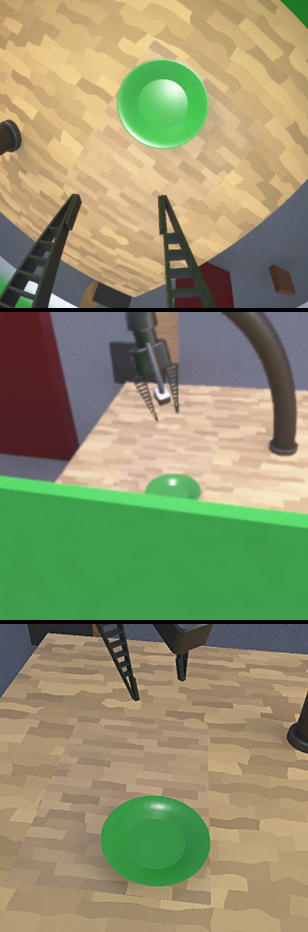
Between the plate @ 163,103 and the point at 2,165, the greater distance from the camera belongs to the point at 2,165.
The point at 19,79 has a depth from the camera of 344 mm.
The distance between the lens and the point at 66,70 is 325 mm.
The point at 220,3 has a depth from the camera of 239 mm.
